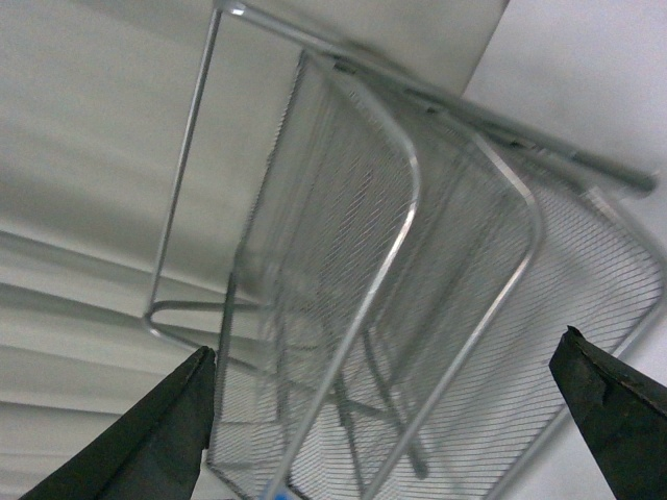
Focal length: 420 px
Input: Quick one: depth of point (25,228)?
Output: roughly 46.5 centimetres
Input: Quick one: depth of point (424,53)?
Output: roughly 47.3 centimetres
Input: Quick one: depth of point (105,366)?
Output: roughly 57.7 centimetres
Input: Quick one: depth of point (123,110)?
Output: roughly 42.7 centimetres
